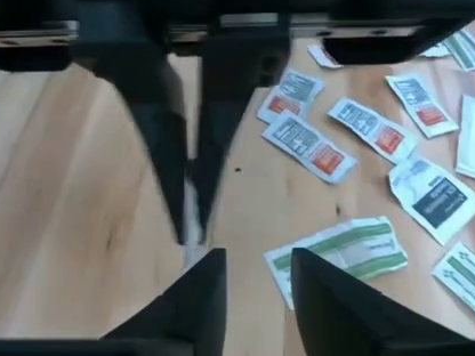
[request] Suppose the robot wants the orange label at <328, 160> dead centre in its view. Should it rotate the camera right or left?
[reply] Right.
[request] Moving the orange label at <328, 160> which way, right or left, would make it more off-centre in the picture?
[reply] Right.
